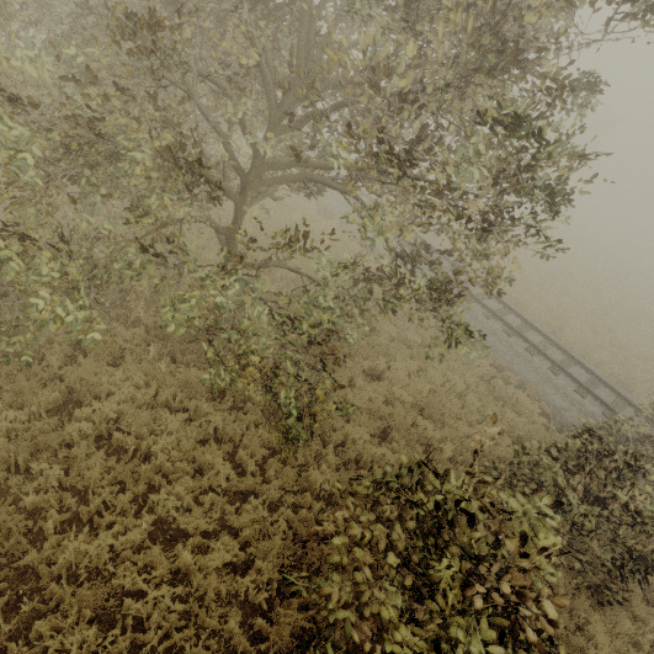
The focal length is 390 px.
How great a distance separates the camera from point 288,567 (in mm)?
6267

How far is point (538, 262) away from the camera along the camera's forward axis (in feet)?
84.7

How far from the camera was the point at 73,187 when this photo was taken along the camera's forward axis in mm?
11912

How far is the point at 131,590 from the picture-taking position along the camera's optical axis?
18.1 ft

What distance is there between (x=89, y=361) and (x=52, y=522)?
301 cm

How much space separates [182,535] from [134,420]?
7.00 feet

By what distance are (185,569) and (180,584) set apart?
0.21 metres

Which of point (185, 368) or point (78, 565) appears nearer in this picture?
point (78, 565)

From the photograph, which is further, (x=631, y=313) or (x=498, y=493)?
(x=631, y=313)

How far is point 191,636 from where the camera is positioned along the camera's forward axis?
17.8ft

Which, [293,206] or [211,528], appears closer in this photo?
[211,528]

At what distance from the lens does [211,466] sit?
6.93m

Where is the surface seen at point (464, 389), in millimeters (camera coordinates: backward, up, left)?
(-12292, -1897, -4223)

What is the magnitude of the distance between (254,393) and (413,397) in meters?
5.71

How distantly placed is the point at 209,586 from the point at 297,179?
659 cm

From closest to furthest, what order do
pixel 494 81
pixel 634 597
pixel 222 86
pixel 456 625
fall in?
pixel 456 625 → pixel 494 81 → pixel 222 86 → pixel 634 597

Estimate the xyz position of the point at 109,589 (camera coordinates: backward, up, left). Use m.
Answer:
(-5.27, -3.40, 2.85)

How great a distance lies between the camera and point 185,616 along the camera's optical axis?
220 inches

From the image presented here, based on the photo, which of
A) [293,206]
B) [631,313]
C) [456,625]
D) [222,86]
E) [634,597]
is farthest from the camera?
[631,313]

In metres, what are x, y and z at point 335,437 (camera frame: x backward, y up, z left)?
(-8.48, -2.33, -0.17)

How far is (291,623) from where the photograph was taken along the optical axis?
569cm
